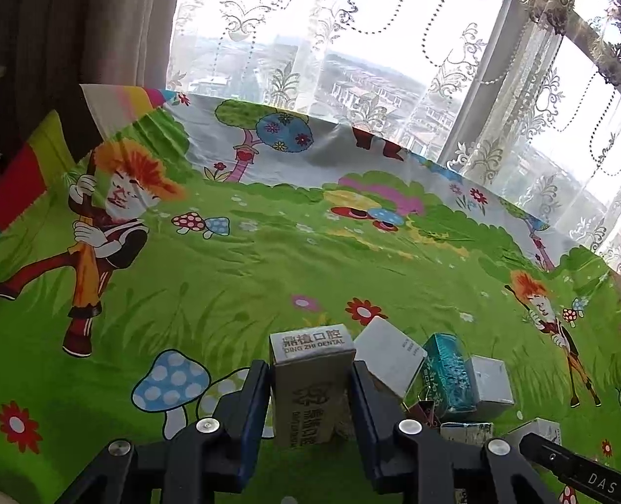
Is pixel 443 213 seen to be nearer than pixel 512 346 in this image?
No

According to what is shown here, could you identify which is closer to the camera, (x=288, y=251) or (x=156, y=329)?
(x=156, y=329)

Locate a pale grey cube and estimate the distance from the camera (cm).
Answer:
(489, 382), 19.2 cm

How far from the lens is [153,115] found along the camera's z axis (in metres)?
0.359

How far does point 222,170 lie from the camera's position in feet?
1.350

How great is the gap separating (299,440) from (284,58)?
567 mm

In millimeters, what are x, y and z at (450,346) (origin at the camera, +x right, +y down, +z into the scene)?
(113, 73, 216)

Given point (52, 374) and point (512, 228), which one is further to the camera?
point (512, 228)

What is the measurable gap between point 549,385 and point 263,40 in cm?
68.5

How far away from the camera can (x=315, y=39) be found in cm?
45.1

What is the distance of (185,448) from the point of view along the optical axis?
6.1cm

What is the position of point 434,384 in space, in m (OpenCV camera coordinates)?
(0.094, 0.097, 0.200)

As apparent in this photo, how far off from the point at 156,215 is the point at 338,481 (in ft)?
0.991

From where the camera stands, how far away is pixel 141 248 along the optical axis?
257mm

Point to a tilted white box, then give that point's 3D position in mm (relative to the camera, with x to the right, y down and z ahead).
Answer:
(388,362), at (40, 56, 144)

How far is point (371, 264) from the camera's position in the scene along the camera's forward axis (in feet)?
1.074

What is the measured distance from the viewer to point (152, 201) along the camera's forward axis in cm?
31.7

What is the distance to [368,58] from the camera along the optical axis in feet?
1.533

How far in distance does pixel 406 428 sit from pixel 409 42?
582mm

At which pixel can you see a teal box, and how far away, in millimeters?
(448, 371), 197 millimeters
